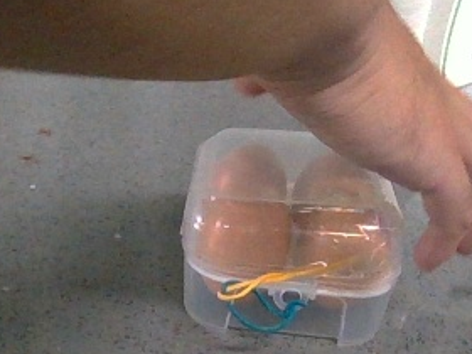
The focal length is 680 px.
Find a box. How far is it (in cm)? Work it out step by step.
Pixel: (290, 235)
Endpoints: (184, 222), (400, 248)
Size in the image = sqrt((400 - 184)**2 + (248 - 222)**2) = 218 px
True size ~ 9.9 cm
Distance = focal length * true size / size in the image = 680 * 9.9 / 218 = 30.9 cm
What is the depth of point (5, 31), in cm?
11.7
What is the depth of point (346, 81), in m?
0.196
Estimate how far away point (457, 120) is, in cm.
24.8
